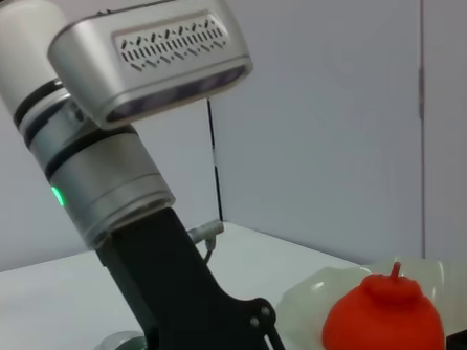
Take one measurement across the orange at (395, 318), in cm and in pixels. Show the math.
Real size ≈ 7.8 cm
Edges: (329, 313), (441, 322)
Size in the image = √((441 − 329)² + (322 − 313)²) = 112 px
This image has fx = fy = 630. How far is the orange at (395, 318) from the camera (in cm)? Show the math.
Depth = focal length × real size ÷ size in the image = 630 × 7.8 ÷ 112 = 43.9 cm
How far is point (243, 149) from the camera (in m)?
0.891
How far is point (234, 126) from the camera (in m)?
0.899
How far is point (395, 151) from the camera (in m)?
0.641
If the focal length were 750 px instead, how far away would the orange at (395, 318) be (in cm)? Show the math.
Depth = focal length × real size ÷ size in the image = 750 × 7.8 ÷ 112 = 52.2 cm
